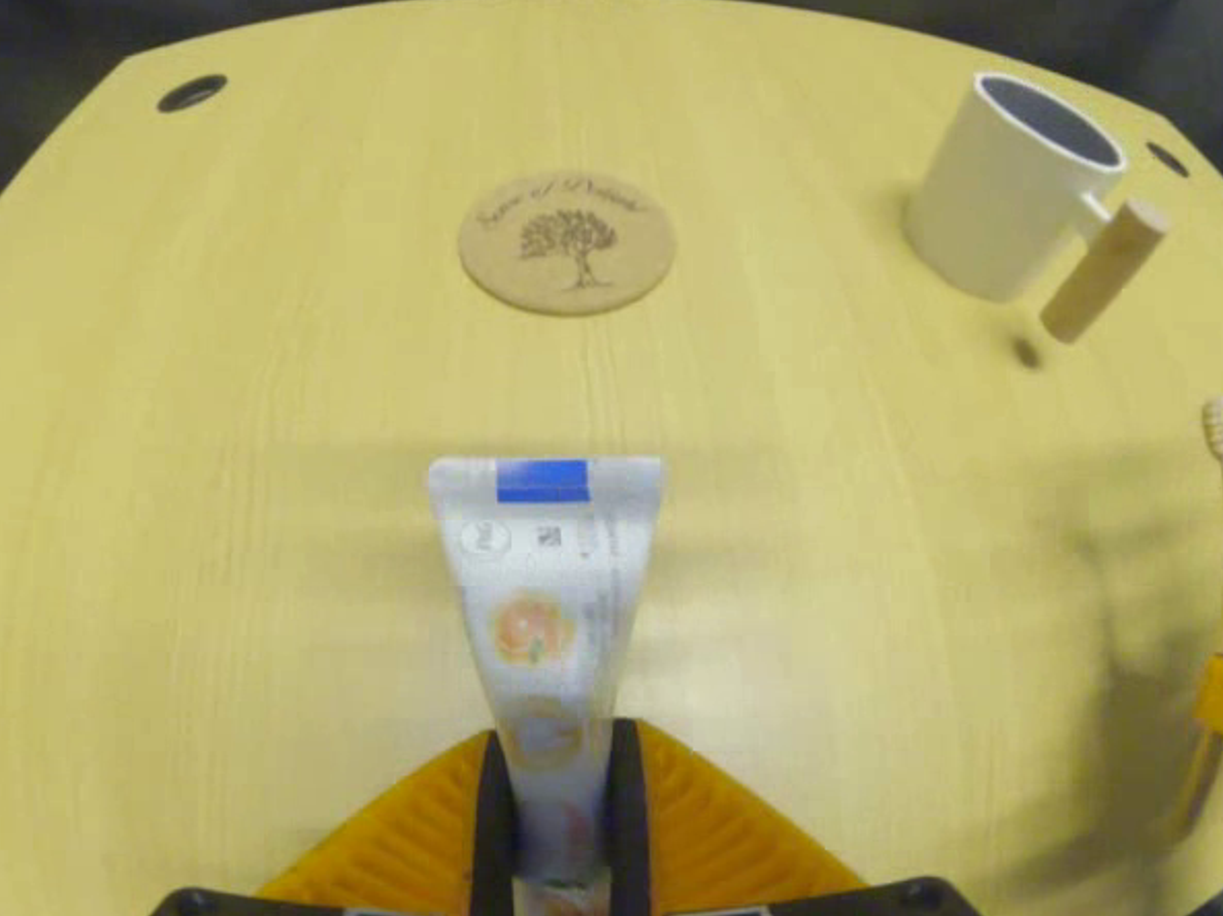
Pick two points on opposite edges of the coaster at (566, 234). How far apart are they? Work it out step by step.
Actual size: about 9.7 cm
Edge pixels: (458, 243), (673, 243)
Size in the image = 673 - 458 = 215 px
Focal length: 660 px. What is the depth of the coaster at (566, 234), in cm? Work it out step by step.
Distance from the camera = focal length * actual size / size in the image = 660 * 9.7 / 215 = 29.8 cm
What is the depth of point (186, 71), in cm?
41.3
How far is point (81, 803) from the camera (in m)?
0.16
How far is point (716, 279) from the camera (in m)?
0.27
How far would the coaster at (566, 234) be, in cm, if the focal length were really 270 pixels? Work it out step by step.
Distance from the camera = focal length * actual size / size in the image = 270 * 9.7 / 215 = 12.2 cm
